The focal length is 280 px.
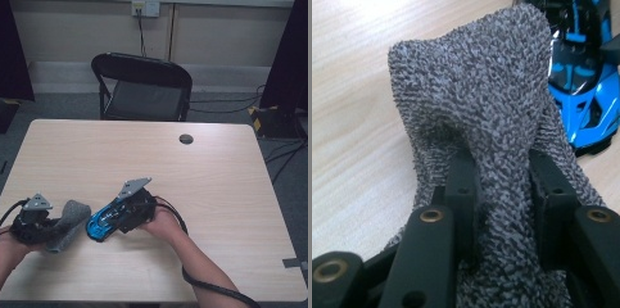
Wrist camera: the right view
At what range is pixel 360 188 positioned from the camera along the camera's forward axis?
0.503 feet

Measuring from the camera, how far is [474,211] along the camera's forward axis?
72 mm

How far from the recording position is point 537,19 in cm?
9.0

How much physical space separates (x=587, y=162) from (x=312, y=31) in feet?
0.661

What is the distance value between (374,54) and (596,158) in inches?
6.29

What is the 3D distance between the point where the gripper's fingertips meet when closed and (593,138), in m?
0.079

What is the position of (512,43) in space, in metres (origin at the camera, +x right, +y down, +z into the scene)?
(0.015, -0.035, 0.087)

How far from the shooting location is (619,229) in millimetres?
62

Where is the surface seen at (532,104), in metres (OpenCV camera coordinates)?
(0.021, -0.016, 0.088)

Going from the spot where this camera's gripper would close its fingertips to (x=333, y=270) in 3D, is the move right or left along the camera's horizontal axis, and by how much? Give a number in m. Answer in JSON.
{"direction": "left", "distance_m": 0.039}

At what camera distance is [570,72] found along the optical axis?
16.4cm

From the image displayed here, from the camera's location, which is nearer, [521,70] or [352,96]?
[521,70]

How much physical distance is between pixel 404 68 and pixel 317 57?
0.129 meters

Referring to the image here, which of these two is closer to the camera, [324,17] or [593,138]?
[593,138]

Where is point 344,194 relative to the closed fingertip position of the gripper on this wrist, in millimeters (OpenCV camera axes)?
(-77, 14, 38)

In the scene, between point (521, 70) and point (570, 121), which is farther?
point (570, 121)

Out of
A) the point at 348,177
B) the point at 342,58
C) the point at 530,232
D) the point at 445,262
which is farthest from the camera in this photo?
the point at 342,58

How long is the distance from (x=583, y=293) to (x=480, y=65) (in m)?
0.066

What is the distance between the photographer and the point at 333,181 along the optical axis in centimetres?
15.4

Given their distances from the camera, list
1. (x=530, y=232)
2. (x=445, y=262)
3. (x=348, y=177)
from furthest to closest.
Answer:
(x=348, y=177), (x=530, y=232), (x=445, y=262)

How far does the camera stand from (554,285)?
3.05 inches

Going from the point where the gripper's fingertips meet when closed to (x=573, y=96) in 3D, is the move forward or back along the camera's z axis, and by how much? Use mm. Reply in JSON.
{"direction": "forward", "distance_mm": 46}

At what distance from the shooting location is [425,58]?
0.086 meters

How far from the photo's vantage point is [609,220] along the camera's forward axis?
0.216 ft

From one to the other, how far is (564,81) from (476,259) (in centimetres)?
12.4

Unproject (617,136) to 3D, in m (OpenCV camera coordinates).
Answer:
(0.099, -0.011, 0.178)

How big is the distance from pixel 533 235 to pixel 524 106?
0.127 ft
